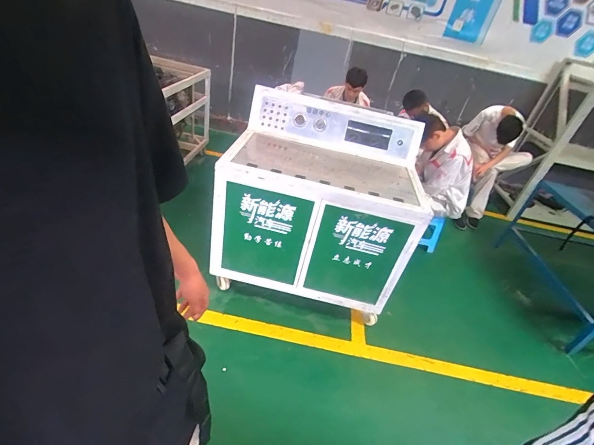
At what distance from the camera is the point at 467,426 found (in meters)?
1.545

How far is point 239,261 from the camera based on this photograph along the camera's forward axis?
175.2cm

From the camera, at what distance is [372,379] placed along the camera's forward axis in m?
1.702

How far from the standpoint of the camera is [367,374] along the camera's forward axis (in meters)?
1.718

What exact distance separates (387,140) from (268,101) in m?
0.763

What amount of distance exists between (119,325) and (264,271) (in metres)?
1.508

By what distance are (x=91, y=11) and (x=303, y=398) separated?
5.605 feet

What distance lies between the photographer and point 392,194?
1.567 m

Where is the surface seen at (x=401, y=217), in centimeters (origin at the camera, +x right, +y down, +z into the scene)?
(49.0, -2.4, 145.6)

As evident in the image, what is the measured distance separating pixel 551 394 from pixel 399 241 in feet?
3.982

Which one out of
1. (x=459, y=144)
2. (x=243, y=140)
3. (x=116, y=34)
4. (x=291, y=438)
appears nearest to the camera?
(x=116, y=34)

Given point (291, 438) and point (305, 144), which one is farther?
point (305, 144)

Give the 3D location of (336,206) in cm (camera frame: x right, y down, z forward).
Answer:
(19.0, -7.6, 149.3)

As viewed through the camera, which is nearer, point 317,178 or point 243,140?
point 317,178

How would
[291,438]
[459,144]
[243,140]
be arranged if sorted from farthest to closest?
[459,144]
[243,140]
[291,438]

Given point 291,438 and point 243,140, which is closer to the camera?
point 291,438

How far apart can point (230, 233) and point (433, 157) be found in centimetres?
160.1

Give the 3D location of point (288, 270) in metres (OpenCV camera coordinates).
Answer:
(-0.046, 0.273, 1.761)

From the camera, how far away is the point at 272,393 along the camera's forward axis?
1.550 metres

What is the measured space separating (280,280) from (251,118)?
3.237 ft

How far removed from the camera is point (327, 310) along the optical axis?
1959 millimetres

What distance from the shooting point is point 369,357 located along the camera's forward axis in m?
1.786

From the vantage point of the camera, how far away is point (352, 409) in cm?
157.1
